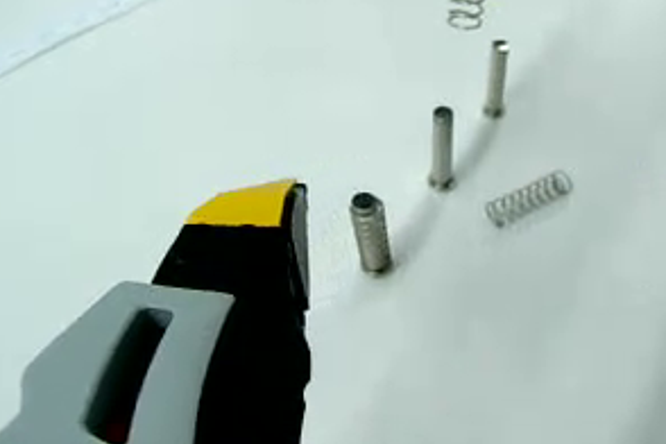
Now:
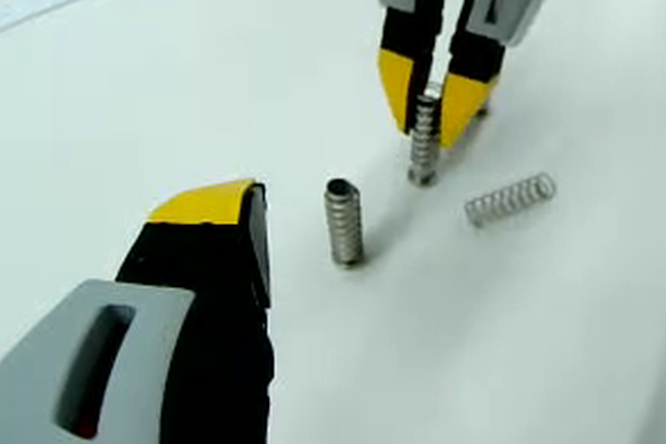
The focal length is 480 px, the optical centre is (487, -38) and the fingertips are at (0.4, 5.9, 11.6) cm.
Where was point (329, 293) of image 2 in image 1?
[358, 300]
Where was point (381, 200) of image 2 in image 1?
[404, 209]
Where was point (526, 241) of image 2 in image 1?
[545, 239]
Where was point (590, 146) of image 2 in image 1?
[604, 140]
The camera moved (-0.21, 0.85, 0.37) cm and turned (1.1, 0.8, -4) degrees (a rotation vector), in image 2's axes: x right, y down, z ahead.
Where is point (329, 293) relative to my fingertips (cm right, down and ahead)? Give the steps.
Same point in image 1: (358, 300)
Lens distortion: too large to triangulate
Estimated depth: about 17.8 cm
Right of the camera: about -7.4 cm
Down from the camera: about 15.6 cm
From the fingertips = (right, down, depth) - fingertips = (-7.4, 15.6, 17.8) - (0.4, 5.9, 11.6) = (-7.8, 9.7, 6.2) cm
Between the fingers? no
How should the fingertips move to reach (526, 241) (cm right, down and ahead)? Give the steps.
Same point in image 1: (545, 239)
Lens distortion: too large to triangulate
Estimated depth: about 22.7 cm
Right of the camera: about 2.1 cm
Down from the camera: about 15.1 cm
From the fingertips = (right, down, depth) - fingertips = (2.1, 15.1, 22.7) - (0.4, 5.9, 11.6) = (1.7, 9.2, 11.1) cm
Between the fingers? no
